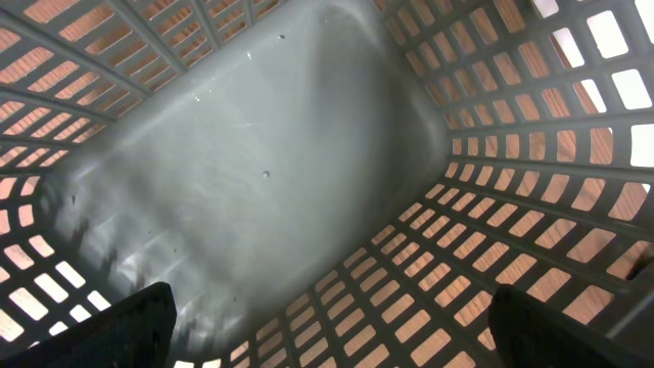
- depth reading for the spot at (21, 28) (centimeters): 14.3
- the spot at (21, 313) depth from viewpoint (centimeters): 22.8
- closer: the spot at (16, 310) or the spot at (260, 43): spot at (16, 310)
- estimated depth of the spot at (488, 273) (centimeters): 22.0
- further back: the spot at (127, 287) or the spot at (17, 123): spot at (127, 287)
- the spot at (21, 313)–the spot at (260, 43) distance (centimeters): 28.0
